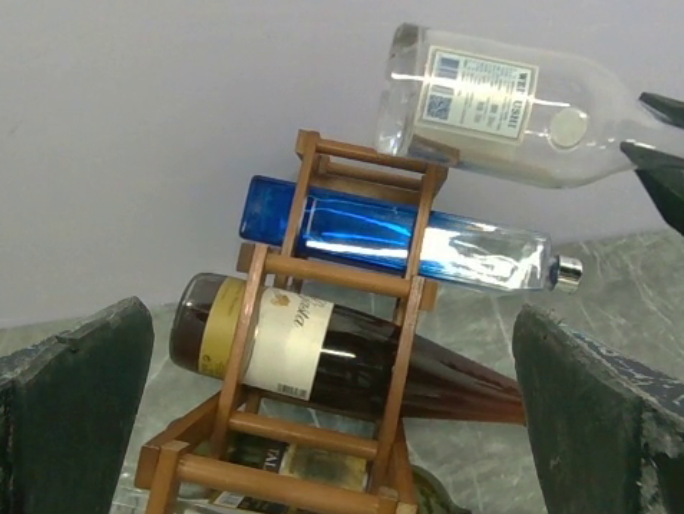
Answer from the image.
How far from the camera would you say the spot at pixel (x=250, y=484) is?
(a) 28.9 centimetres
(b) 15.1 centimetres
(a) 28.9 centimetres
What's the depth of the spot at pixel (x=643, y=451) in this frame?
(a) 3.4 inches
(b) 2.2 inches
(a) 3.4 inches
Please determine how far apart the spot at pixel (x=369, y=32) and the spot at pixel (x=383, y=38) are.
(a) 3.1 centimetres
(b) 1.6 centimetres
(b) 1.6 centimetres
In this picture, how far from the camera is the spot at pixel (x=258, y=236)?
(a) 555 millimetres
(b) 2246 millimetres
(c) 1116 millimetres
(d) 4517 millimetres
(a) 555 millimetres
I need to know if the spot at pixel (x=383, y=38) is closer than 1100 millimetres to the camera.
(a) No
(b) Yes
(b) Yes
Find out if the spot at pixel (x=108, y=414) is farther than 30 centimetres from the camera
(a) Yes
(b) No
(b) No
